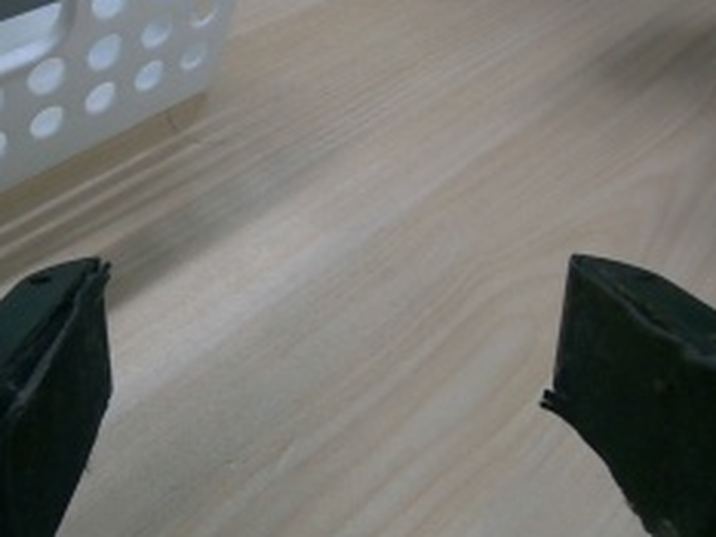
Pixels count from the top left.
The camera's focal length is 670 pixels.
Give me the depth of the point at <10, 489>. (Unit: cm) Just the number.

6.4

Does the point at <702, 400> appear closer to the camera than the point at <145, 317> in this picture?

yes

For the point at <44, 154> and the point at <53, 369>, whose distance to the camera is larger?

point at <44, 154>

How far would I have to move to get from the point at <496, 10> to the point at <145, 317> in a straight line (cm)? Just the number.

19.6

